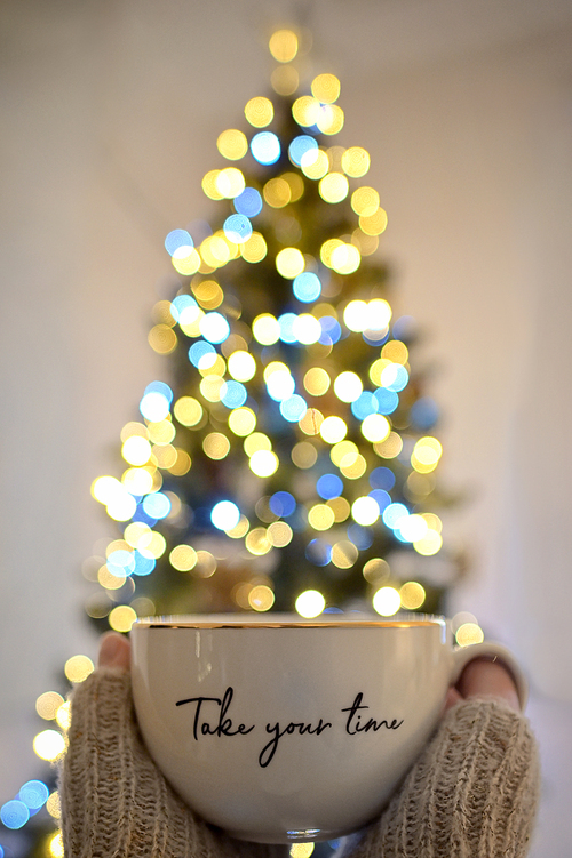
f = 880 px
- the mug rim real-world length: 120 mm
